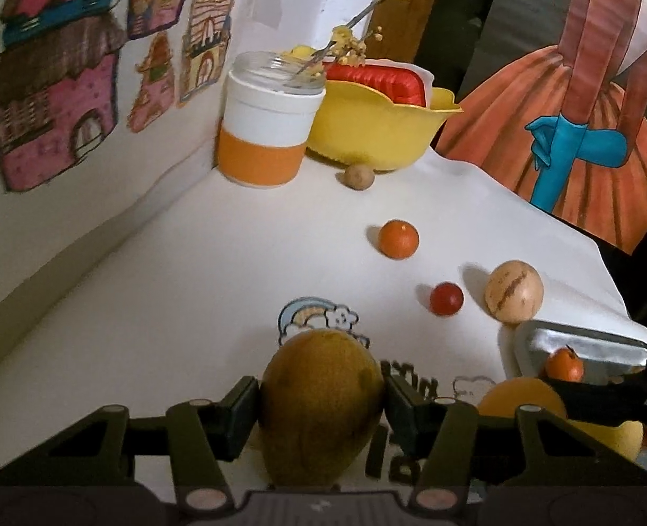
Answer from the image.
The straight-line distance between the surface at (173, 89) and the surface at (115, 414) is 0.205 meters.
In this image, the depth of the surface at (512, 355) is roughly 0.255 meters.
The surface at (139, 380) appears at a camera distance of 0.170 meters.
